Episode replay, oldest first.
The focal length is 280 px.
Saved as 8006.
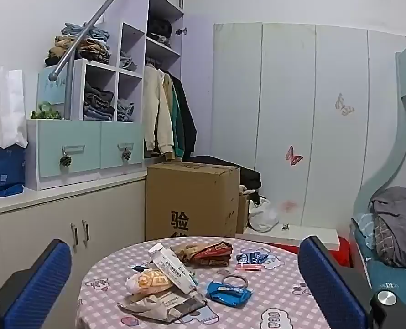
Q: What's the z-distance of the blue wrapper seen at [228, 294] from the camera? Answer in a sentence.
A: Measured from the camera, the blue wrapper seen at [228, 294] is 51.9 centimeters away.
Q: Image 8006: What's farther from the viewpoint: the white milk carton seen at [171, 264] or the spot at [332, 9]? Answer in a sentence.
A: Between the white milk carton seen at [171, 264] and the spot at [332, 9], the one lying at greater depth is the spot at [332, 9].
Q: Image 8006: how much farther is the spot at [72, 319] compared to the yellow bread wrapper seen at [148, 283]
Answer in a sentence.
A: The spot at [72, 319] is more remote from the camera than the yellow bread wrapper seen at [148, 283] by 59.3 centimeters.
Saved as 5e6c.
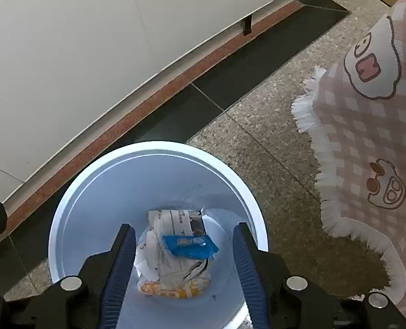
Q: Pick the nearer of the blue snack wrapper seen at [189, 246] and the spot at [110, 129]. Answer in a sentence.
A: Of the blue snack wrapper seen at [189, 246] and the spot at [110, 129], the one in front from the camera's view is the blue snack wrapper seen at [189, 246].
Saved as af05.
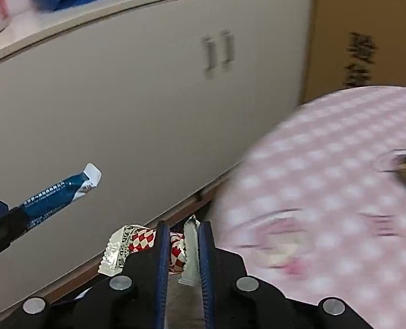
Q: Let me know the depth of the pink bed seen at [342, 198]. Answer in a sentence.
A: From the lens, the pink bed seen at [342, 198] is about 20.3 centimeters away.
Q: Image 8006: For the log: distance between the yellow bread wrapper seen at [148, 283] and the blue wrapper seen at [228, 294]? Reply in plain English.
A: Straight-line distance, the yellow bread wrapper seen at [148, 283] to the blue wrapper seen at [228, 294]: 16.4 centimeters.
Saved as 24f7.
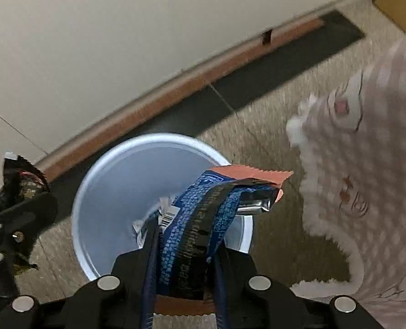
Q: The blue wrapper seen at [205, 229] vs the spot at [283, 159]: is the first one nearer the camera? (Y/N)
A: Y
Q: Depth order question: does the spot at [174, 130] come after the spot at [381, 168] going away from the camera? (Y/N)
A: Y
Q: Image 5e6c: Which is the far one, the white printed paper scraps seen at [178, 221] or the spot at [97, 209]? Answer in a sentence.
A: Between the white printed paper scraps seen at [178, 221] and the spot at [97, 209], the object deeper in the scene is the white printed paper scraps seen at [178, 221].
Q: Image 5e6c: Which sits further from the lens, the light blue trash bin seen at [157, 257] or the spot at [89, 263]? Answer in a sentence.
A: Of the spot at [89, 263] and the light blue trash bin seen at [157, 257], the camera is farther from the light blue trash bin seen at [157, 257].
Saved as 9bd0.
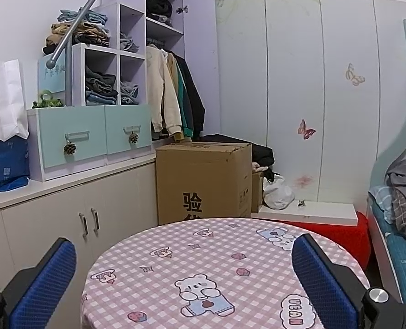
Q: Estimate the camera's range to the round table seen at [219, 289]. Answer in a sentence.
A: The camera is separated from the round table seen at [219, 289] by 47.9 centimeters.
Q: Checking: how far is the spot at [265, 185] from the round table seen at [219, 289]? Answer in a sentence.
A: In the real scene, the spot at [265, 185] and the round table seen at [219, 289] are separated by 136.0 centimeters, point to point.
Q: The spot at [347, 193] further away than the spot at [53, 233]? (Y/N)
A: Y
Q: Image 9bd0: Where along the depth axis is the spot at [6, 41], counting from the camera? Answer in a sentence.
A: The range from the camera to the spot at [6, 41] is 105.4 centimeters.
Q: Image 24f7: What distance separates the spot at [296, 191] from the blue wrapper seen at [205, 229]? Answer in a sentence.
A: Measured point to point, the spot at [296, 191] and the blue wrapper seen at [205, 229] are 57.6 centimeters apart.
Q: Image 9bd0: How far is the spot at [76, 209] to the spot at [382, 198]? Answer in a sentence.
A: The spot at [76, 209] and the spot at [382, 198] are 172.4 centimeters apart.
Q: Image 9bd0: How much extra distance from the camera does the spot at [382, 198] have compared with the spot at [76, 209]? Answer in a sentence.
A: The range offset of the spot at [382, 198] beyond the spot at [76, 209] is 49.0 centimeters.
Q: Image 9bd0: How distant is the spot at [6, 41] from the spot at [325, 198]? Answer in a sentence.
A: The spot at [325, 198] and the spot at [6, 41] sit about 219.2 centimeters from each other.
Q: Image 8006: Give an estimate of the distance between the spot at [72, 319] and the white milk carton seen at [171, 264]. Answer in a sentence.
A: Going straight from the spot at [72, 319] to the white milk carton seen at [171, 264] covers 92.6 centimeters.
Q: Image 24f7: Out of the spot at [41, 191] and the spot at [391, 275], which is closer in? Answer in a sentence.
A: Checking the spot at [41, 191] against the spot at [391, 275], the one with less depth is the spot at [41, 191].
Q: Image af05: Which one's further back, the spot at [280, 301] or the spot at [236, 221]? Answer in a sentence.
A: Of the spot at [280, 301] and the spot at [236, 221], the one with the larger depth is the spot at [236, 221].
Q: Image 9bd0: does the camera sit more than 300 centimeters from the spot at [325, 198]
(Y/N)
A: N
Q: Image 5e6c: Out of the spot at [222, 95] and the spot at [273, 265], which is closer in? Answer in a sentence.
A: Looking at the spot at [222, 95] and the spot at [273, 265], the camera sits closer to the spot at [273, 265].
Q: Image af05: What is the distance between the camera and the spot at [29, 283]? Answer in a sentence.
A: The distance between the lens and the spot at [29, 283] is 69.9 centimeters.
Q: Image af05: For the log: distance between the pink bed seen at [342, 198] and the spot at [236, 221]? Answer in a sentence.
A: Measured point to point, the pink bed seen at [342, 198] and the spot at [236, 221] are 8.9 centimeters apart.
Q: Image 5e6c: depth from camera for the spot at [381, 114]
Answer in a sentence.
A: The camera sees the spot at [381, 114] at a depth of 17.1 centimeters.
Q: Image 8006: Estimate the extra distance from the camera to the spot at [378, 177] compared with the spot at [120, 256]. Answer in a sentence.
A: Along the viewing axis, the spot at [378, 177] lies beyond the spot at [120, 256] by 101.2 centimeters.
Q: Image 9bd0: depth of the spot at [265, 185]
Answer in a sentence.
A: Along the camera's viewing axis, the spot at [265, 185] is 178.4 centimeters out.
